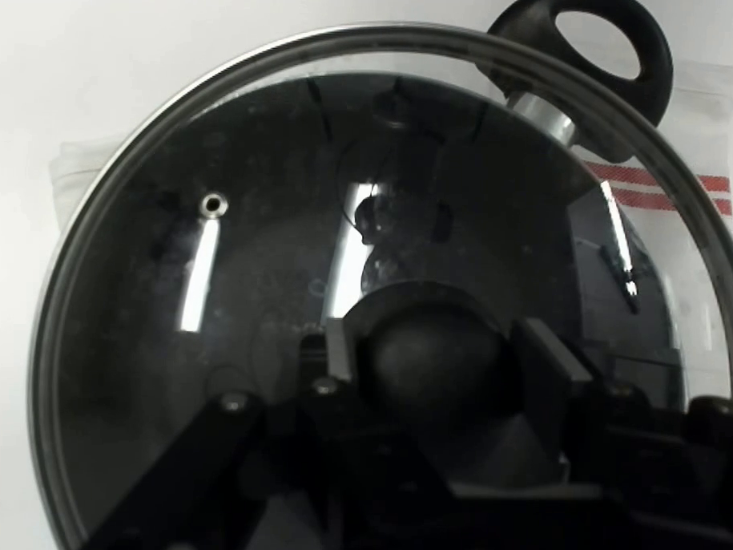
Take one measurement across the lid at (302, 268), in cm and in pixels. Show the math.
True span ≈ 24.5 cm
Edge pixels: (37, 323), (701, 187)
Span in pixels = √((701 - 37)² + (323 - 187)²) = 678 px
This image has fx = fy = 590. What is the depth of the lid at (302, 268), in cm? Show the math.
Distance = focal length · true span / span in pixels = 590 · 24.5 / 678 = 21.3 cm
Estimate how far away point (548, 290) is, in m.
0.223
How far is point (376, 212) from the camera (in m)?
0.222
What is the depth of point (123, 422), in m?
0.213
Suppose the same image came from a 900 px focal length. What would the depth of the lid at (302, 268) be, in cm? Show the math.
Distance = focal length · true span / span in pixels = 900 · 24.5 / 678 = 32.5 cm
